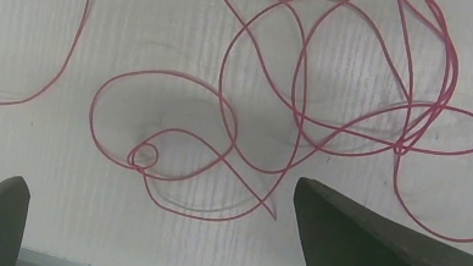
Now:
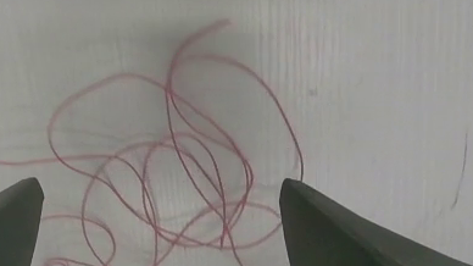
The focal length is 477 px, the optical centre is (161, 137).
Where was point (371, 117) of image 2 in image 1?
out of view
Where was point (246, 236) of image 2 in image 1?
[420, 159]
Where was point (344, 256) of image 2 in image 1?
on the gripper
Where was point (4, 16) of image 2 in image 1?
out of view
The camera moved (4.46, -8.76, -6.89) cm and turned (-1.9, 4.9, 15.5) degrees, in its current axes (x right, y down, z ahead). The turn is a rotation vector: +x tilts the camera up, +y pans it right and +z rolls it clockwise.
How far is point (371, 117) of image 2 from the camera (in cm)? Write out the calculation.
In image 1: out of view, so can't triangulate
Depth ≈ 26.9 cm
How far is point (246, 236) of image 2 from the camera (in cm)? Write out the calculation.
In image 1: (420, 159)
Lens distortion: small
Corrected for the turn = (420, 159) rotated by (1.9, -4.9, -15.5) degrees = (365, 81)
Disparity in y = 81 − 236 = -155 px
Pixels from centre = 81 − 137 = -56 px
Depth = (focal length × move down − pixels from centre × move ahead) ÷ disparity = (477 × (-8.76) − (-56) × (-6.89)) ÷ (-155) = (-4178.52 − 385.84) ÷ (-155) = -4564.36 ÷ (-155) = 29.4 cm
